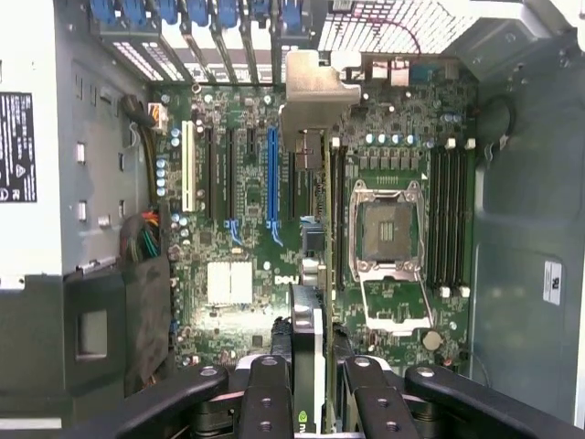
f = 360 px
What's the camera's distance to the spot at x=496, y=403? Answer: 0.083 m
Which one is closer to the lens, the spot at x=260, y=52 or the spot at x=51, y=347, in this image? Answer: the spot at x=51, y=347
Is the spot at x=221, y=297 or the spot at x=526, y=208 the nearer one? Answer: the spot at x=526, y=208
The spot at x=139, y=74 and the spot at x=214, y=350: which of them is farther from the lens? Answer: the spot at x=214, y=350
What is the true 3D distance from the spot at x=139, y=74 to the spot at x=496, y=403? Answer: 0.347 m
